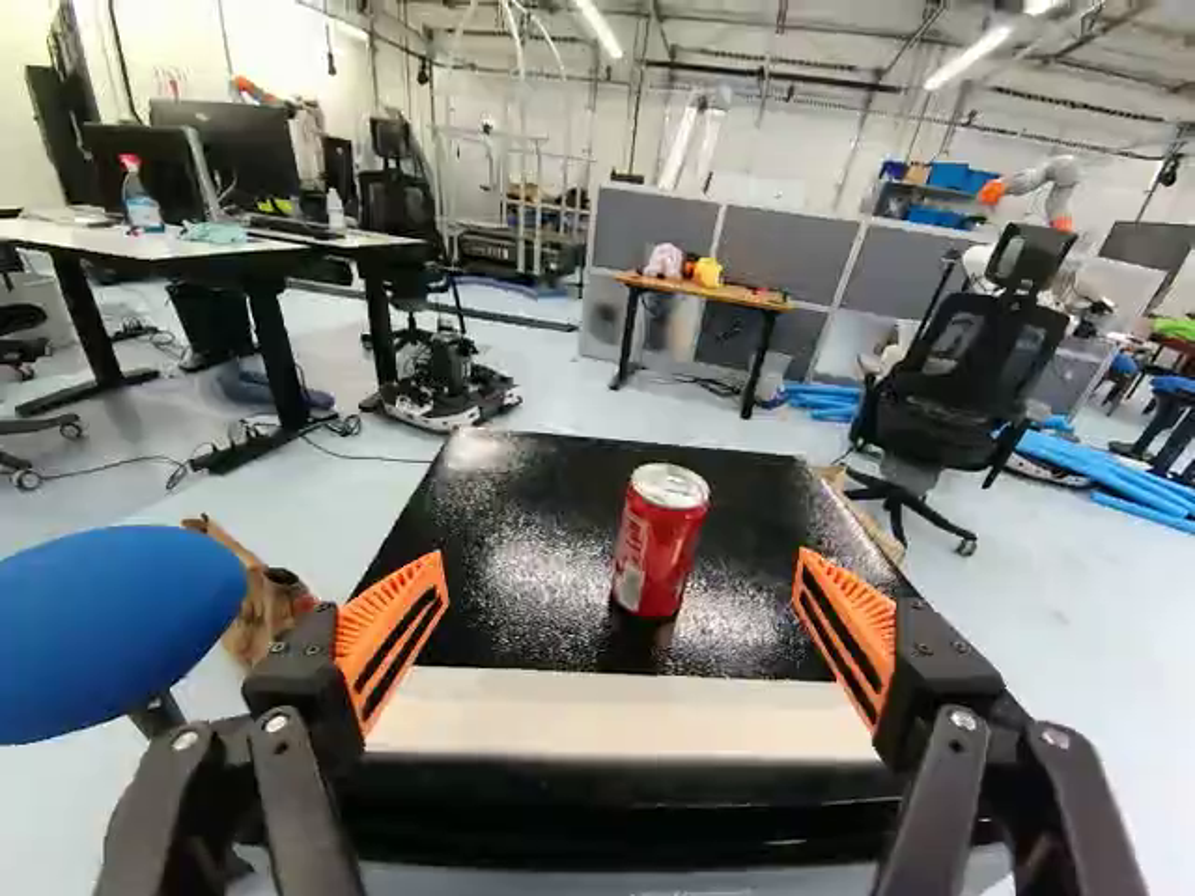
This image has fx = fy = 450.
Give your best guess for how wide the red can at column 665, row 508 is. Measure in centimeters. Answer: The estimated width of the red can at column 665, row 508 is 5.6 centimeters.
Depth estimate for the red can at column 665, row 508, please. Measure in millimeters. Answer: The distance from the camera to the red can at column 665, row 508 is 298 millimeters.
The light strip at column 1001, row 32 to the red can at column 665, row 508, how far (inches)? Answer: The direct distance between the light strip at column 1001, row 32 and the red can at column 665, row 508 works out to 290.7 inches.
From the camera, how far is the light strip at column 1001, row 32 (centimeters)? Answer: The light strip at column 1001, row 32 appears at a camera distance of 440.8 centimeters.
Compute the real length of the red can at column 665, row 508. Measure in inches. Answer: The maximum extent of the red can at column 665, row 508 is roughly 4.7 inches.
